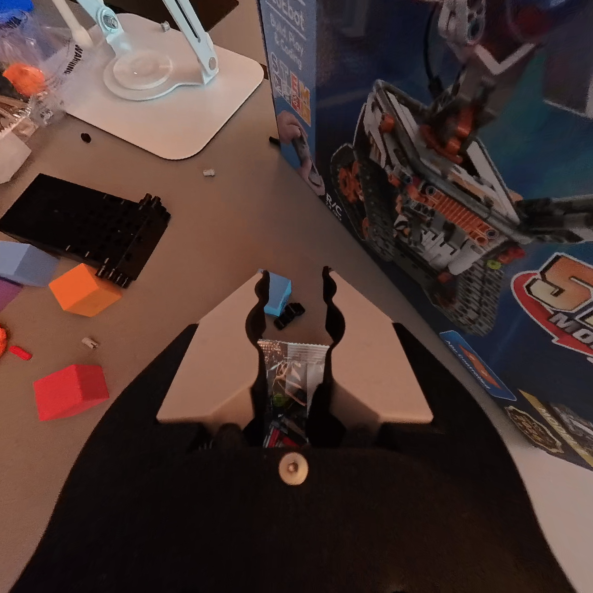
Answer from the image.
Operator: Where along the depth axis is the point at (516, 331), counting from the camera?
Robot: About 119 millimetres.
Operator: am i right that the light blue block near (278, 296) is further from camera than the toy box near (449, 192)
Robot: Yes.
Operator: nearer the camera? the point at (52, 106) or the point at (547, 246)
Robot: The point at (547, 246).
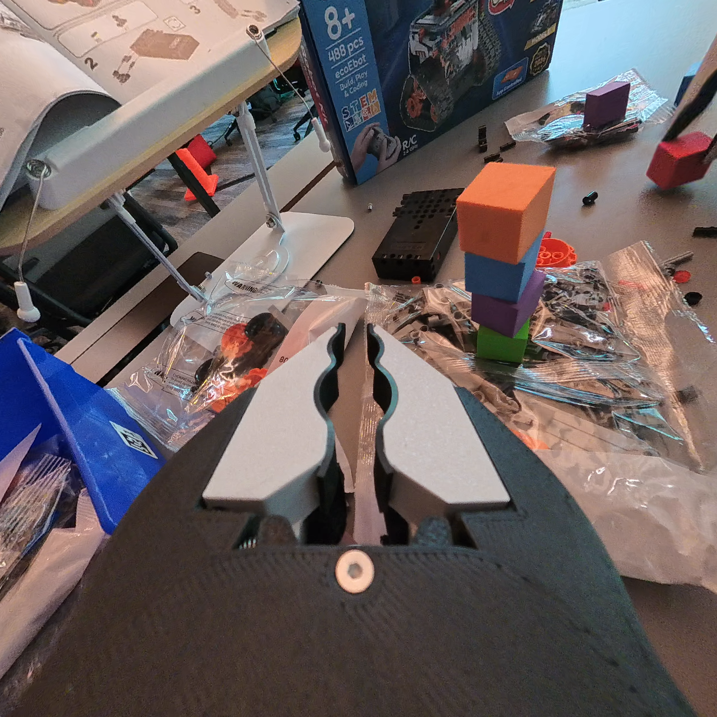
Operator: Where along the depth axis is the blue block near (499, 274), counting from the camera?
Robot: About 137 millimetres.
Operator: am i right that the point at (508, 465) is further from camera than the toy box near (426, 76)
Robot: No.
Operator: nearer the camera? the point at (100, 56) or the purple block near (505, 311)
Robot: The purple block near (505, 311).
